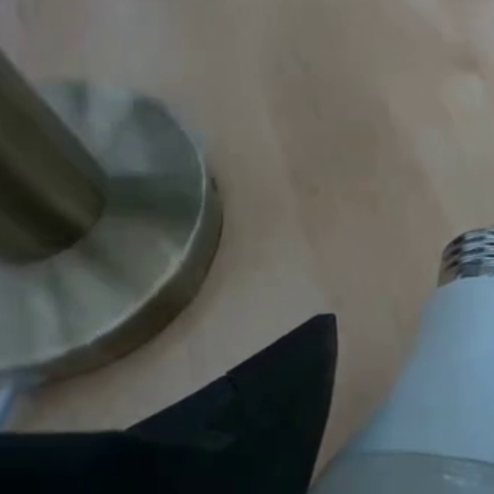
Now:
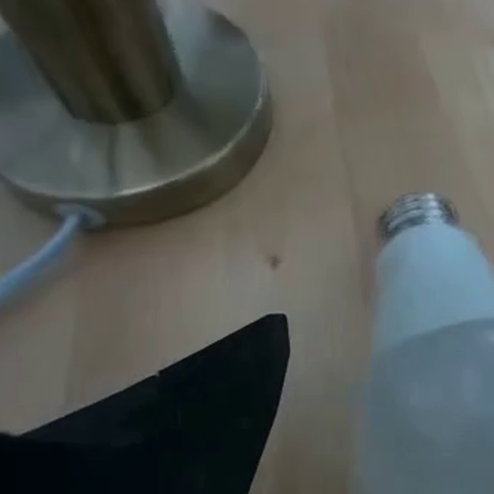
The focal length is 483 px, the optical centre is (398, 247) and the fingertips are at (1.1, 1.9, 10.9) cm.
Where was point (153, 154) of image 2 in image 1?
[105, 280]
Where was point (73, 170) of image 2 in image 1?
[15, 329]
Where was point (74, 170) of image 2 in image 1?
[17, 329]
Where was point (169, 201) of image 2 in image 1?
[136, 334]
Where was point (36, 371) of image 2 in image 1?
out of view
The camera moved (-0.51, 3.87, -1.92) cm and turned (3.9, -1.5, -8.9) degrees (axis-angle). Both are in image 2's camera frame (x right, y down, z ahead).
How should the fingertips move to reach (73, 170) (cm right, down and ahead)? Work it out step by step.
In image 1: (15, 329)
Lens distortion: small
Corrected for the turn = (15, 329) rotated by (-3.9, 1.5, 8.9) degrees = (21, 302)
Disparity in y = 302 − 170 = 132 px
Pixels from centre = 302 − 247 = 55 px
Depth = (focal length × move down − pixels from centre × move ahead) ÷ disparity = (483 × 3.87 − 55 × (-1.92)) ÷ 132 = (1869.21 − (-105.6)) ÷ 132 = 1974.81 ÷ 132 = 15.0 cm
Right of the camera = (x − centre x) × depth ÷ focal length = (73 − 398) × 15.0 ÷ 483 = -10.1 cm
Down from the camera = (y − centre y) × depth ÷ focal length = (170 − 247) × 15.0 ÷ 483 = -2.4 cm
From the fingertips = (right, down, depth) − fingertips = (-10.1, -2.4, 15.0) − (1.1, 1.9, 10.9) = (-11.2, -4.3, 4.1) cm
Between the fingers? no
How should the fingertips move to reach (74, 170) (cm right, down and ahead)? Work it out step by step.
In image 1: (17, 329)
Lens distortion: small
Corrected for the turn = (17, 329) rotated by (-3.9, 1.5, 8.9) degrees = (23, 302)
Disparity in y = 302 − 170 = 132 px
Pixels from centre = 302 − 247 = 55 px
Depth = (focal length × move down − pixels from centre × move ahead) ÷ disparity = (483 × 3.87 − 55 × (-1.92)) ÷ 132 = (1869.21 − (-105.6)) ÷ 132 = 1974.81 ÷ 132 = 15.0 cm
Right of the camera = (x − centre x) × depth ÷ focal length = (74 − 398) × 15.0 ÷ 483 = -10.1 cm
Down from the camera = (y − centre y) × depth ÷ focal length = (170 − 247) × 15.0 ÷ 483 = -2.4 cm
From the fingertips = (right, down, depth) − fingertips = (-10.1, -2.4, 15.0) − (1.1, 1.9, 10.9) = (-11.2, -4.3, 4.1) cm
Between the fingers? no
